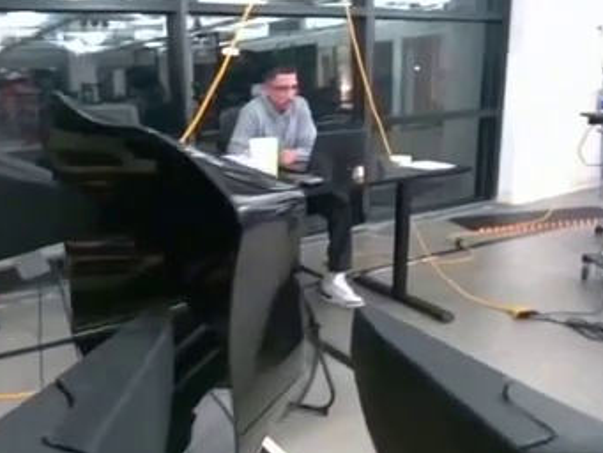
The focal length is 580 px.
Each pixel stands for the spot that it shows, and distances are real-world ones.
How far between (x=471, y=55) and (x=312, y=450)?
159.14 inches

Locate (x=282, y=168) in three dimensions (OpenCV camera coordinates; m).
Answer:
(-0.097, -0.259, 2.611)

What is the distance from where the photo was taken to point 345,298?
10.564 ft

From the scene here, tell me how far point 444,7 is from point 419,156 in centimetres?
119.9

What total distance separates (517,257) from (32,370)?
3125 mm

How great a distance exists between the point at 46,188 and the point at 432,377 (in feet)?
0.38

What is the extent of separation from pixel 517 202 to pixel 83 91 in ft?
12.67

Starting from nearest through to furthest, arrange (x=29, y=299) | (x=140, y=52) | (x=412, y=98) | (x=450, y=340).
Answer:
1. (x=450, y=340)
2. (x=29, y=299)
3. (x=140, y=52)
4. (x=412, y=98)

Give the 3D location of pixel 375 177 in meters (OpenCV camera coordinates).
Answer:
(0.331, -0.225, 2.746)

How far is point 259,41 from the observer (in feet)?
12.68

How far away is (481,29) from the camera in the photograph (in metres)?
5.09

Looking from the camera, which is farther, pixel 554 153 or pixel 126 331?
pixel 554 153

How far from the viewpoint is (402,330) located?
0.10m

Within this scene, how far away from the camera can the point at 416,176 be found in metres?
2.84

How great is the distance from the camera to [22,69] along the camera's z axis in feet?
10.46

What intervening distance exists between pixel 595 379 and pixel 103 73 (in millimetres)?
3024

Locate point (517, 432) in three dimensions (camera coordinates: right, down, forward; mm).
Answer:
(23, 22, 65)

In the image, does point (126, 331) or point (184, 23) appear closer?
point (126, 331)

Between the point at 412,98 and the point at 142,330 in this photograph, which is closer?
the point at 142,330

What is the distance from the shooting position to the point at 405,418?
0.281ft

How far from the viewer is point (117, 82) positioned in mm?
3475

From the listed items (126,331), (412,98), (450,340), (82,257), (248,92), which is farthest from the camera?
(412,98)

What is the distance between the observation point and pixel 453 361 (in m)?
0.08
